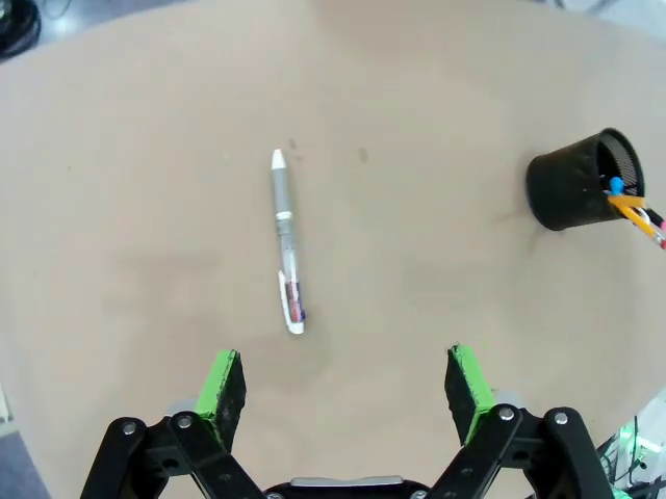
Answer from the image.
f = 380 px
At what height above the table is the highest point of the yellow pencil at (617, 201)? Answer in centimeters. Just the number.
11.4
